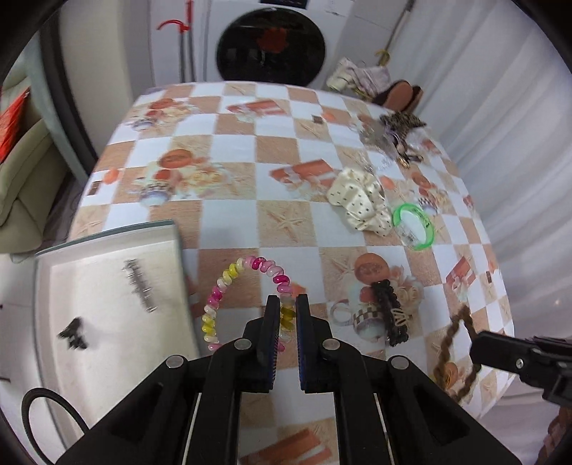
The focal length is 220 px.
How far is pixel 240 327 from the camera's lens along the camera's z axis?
199 millimetres

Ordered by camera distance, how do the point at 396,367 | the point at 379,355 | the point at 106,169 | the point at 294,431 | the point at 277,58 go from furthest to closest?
the point at 277,58
the point at 106,169
the point at 379,355
the point at 294,431
the point at 396,367

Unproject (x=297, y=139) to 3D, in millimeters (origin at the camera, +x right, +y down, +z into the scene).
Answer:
(15, -170, 328)

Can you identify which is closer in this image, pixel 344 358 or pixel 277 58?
pixel 344 358

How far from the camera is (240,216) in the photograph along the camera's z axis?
0.817 feet

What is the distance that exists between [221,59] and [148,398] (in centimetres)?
108.7

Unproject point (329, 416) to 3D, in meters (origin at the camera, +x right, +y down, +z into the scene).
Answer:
(0.042, 0.177, 0.173)

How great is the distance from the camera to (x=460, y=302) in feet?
0.877

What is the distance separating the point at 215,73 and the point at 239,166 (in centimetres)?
86.4

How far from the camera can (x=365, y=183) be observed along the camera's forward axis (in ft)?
0.843

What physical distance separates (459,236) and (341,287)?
29.1 centimetres

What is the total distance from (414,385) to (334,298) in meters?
0.179

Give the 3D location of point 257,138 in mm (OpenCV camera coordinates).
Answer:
(-47, -163, 311)

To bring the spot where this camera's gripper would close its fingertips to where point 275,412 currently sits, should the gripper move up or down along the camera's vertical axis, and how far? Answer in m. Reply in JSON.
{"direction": "down", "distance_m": 0.127}

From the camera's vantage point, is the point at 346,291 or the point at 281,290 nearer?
the point at 281,290

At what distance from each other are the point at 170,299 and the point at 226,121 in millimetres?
288

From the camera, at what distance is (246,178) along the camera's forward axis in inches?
10.80

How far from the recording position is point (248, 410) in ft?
0.538

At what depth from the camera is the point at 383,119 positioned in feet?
1.321

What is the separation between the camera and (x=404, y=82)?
57.5 cm

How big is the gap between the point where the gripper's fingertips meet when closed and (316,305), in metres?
0.102

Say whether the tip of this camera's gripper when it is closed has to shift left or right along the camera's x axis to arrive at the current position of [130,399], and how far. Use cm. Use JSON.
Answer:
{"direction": "left", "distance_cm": 5.0}

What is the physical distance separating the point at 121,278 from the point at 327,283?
0.227m

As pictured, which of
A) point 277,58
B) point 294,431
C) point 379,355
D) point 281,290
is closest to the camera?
point 281,290

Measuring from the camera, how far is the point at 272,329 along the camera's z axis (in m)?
0.091

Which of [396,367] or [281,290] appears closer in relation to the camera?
[396,367]

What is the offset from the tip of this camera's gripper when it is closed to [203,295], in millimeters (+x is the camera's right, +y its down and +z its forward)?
(-84, 16, 73)
